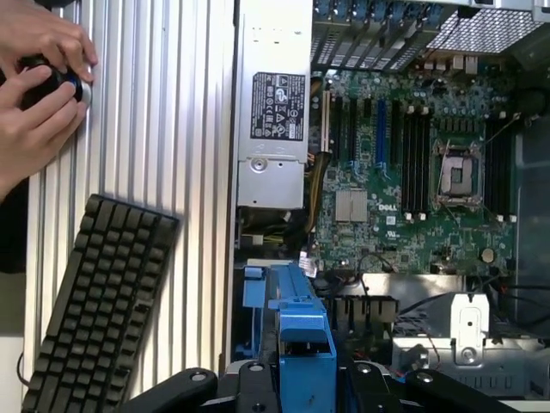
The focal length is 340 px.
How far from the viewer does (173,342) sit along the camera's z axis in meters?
0.474

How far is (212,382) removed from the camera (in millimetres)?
91

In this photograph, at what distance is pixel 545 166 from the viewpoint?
44.7cm

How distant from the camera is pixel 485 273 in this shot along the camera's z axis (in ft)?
1.597

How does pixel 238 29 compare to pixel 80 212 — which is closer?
pixel 238 29

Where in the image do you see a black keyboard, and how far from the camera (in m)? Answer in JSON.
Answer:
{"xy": [94, 301], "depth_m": 0.436}

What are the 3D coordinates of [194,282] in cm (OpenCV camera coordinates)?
(-11.2, 10.2, 47.7)

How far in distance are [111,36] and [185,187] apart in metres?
0.238

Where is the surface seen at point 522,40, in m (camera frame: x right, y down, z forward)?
(0.297, -0.204, 0.402)

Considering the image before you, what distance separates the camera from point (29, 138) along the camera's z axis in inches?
15.78

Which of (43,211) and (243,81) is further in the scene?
(43,211)

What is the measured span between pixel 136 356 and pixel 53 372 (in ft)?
0.340

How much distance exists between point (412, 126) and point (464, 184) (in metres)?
0.112

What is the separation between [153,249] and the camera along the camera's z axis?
0.440 metres

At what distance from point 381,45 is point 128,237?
1.309ft

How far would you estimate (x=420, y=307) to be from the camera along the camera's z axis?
0.482 m

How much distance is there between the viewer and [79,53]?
0.442 m

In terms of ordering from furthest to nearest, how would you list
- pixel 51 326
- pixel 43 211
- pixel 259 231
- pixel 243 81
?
pixel 43 211
pixel 51 326
pixel 259 231
pixel 243 81
